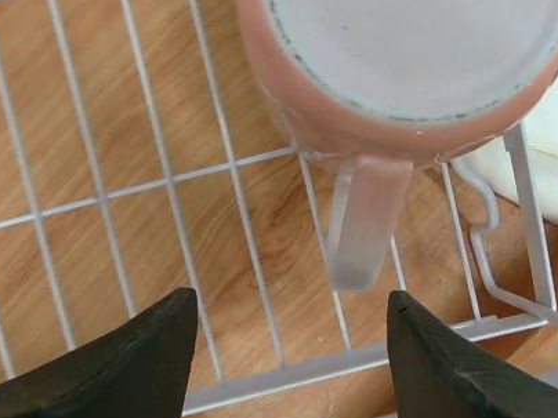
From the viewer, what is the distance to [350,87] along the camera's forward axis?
0.12m

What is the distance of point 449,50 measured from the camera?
11.7 cm

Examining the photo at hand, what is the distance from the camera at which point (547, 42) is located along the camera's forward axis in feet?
0.38

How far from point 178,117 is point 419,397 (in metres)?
0.19

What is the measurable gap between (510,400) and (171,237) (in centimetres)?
20.4

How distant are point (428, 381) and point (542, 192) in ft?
0.57

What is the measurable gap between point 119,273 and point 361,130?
0.568 ft

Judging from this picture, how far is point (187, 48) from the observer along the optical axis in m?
0.26

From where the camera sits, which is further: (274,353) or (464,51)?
(274,353)

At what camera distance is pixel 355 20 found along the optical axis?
11.8 centimetres

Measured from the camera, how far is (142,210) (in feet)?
0.85

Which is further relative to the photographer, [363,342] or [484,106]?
[363,342]

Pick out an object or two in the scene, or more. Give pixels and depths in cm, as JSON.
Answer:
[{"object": "rack", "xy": [83, 213], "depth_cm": 26.0}, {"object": "white-pink mug", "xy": [415, 6], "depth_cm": 11.8}]

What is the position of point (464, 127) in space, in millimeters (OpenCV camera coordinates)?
(42, -18, 118)

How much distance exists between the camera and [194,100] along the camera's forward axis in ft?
0.84

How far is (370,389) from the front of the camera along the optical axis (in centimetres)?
25.6

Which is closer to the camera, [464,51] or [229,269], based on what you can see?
[464,51]

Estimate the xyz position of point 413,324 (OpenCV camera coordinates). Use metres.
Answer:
(0.029, 0.025, 0.114)
